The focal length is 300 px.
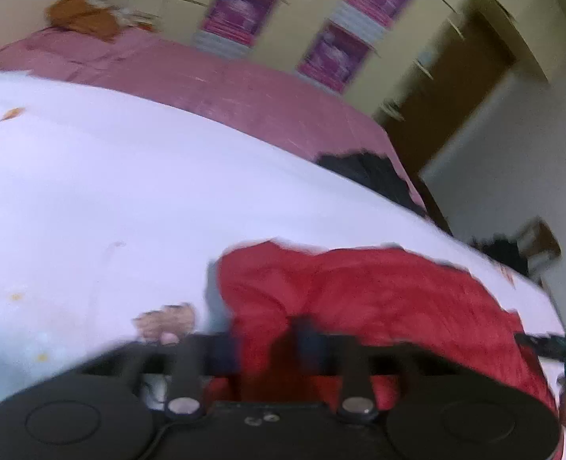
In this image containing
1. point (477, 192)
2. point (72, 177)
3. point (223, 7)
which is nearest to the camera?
point (72, 177)

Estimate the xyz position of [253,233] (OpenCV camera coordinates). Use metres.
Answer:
(-0.019, 0.002, 0.190)

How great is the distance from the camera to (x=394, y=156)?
1.451 meters

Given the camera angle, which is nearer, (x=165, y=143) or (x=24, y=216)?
(x=24, y=216)

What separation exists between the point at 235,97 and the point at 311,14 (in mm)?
1160

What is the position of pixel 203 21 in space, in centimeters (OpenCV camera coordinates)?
(-49.1, -136.9, 154.9)

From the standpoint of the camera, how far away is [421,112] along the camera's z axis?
8.282ft

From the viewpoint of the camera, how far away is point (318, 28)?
1655 mm

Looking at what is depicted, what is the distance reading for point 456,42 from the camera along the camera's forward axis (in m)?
1.940

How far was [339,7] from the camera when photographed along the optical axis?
5.054 ft

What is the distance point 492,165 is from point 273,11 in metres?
2.317

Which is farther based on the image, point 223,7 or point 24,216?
point 223,7

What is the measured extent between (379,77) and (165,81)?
1632mm

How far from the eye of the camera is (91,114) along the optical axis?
0.176m

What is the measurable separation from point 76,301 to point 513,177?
2971 mm

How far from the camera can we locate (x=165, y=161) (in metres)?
0.188

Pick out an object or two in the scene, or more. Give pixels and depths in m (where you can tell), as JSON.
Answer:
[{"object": "large red garment", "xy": [378, 299]}, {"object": "brown door", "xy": [448, 85], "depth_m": 2.285}, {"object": "pink bedspread", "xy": [248, 89], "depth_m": 1.099}, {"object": "white sheet", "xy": [119, 189], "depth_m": 0.156}]

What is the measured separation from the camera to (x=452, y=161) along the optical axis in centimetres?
281.8
